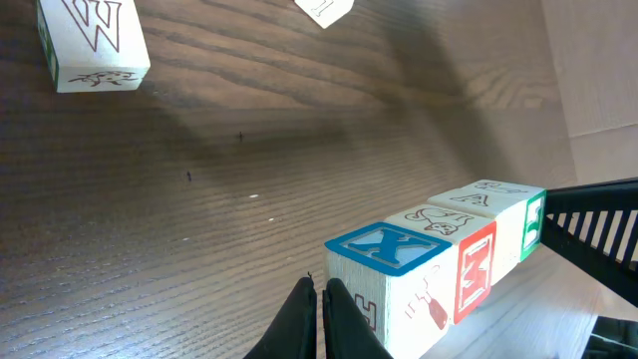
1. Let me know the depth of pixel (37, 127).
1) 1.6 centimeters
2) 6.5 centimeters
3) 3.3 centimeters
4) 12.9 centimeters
4
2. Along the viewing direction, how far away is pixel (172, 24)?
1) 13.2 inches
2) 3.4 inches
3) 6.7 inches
3
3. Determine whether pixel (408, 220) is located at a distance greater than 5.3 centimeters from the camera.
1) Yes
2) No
1
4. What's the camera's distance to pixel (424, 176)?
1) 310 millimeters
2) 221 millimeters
1
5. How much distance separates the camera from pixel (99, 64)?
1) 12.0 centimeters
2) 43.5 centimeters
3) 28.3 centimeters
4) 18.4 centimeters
1
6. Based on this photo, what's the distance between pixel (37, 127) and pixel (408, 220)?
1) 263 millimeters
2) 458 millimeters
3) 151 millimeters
3
